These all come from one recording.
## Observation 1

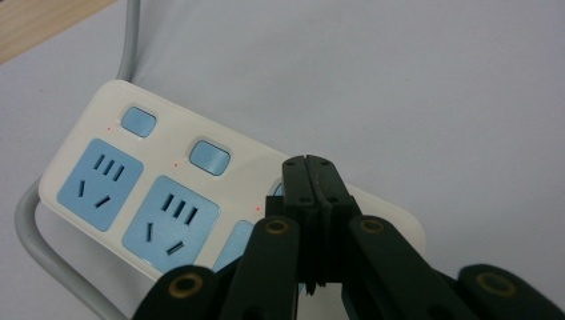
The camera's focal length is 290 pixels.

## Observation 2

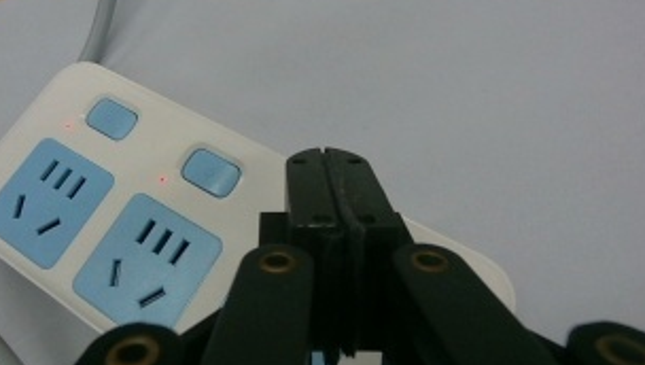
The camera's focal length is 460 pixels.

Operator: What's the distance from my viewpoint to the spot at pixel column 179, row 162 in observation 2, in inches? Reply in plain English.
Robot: Looking through the camera, the spot at pixel column 179, row 162 in observation 2 is about 5.6 in away.
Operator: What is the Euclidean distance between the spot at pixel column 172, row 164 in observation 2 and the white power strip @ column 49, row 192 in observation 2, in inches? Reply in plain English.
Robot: The distance separating the spot at pixel column 172, row 164 in observation 2 and the white power strip @ column 49, row 192 in observation 2 is roughly 1.6 in.
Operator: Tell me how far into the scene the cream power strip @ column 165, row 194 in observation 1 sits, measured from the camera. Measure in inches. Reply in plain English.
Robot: The camera sees the cream power strip @ column 165, row 194 in observation 1 at a depth of 4.9 in.
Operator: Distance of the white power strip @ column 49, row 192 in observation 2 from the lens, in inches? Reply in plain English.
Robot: Relative to the camera, the white power strip @ column 49, row 192 in observation 2 sits at a depth of 5.5 in.
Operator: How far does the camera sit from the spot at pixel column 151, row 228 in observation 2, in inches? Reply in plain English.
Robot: The estimated depth of the spot at pixel column 151, row 228 in observation 2 from the camera is 5.3 in.
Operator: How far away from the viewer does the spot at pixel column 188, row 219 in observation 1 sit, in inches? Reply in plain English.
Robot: The camera sees the spot at pixel column 188, row 219 in observation 1 at a depth of 4.7 in.
